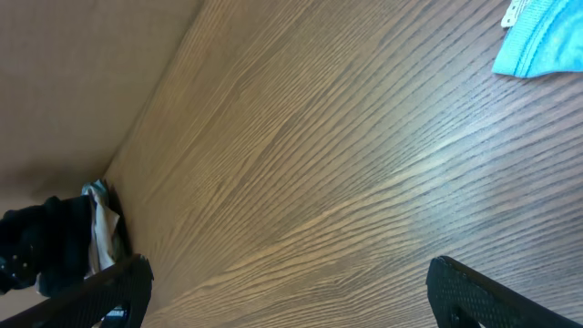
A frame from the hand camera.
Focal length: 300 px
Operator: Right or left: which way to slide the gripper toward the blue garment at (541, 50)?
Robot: right
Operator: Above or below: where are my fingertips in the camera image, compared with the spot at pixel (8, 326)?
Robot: above
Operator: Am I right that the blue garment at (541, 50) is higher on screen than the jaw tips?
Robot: yes
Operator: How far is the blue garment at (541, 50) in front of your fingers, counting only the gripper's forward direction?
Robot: 13.1 centimetres
